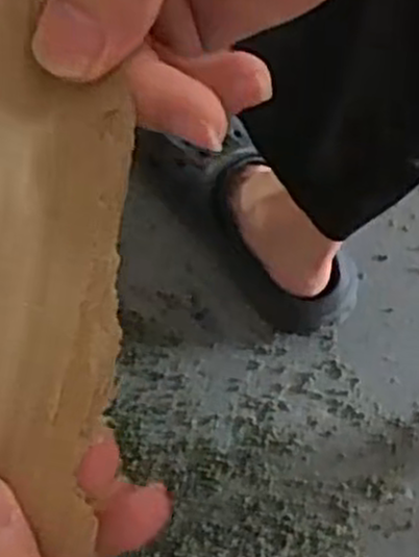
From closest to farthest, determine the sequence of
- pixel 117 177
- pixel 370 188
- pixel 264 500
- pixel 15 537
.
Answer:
1. pixel 15 537
2. pixel 117 177
3. pixel 370 188
4. pixel 264 500

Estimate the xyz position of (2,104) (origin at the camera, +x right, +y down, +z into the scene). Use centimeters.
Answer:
(-4.7, -3.9, 19.8)

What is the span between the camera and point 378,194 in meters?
0.60

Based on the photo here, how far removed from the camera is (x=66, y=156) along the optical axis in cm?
20.2

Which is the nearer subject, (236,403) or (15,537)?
(15,537)

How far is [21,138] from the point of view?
0.20 meters

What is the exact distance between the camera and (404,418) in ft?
2.46

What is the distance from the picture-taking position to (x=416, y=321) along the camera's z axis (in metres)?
0.78

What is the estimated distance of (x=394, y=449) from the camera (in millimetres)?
740

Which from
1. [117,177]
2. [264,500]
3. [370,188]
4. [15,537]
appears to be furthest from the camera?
[264,500]

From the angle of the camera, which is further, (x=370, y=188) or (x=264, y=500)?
(x=264, y=500)

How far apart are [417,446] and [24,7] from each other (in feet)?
2.06

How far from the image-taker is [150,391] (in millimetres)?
774

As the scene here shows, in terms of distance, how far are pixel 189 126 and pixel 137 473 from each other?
23.18 inches

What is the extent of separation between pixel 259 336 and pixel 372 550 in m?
0.23

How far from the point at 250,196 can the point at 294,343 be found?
15.4 cm

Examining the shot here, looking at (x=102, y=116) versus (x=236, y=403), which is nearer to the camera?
(x=102, y=116)

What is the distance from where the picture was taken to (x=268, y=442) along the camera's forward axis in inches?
29.40

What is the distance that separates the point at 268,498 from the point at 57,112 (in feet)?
1.93

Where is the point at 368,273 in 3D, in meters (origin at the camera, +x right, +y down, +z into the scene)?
(0.158, -0.005, 0.804)

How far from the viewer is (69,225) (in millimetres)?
200

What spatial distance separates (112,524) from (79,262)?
0.07 meters

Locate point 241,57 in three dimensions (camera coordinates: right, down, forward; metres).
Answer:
(0.009, -0.056, 0.219)
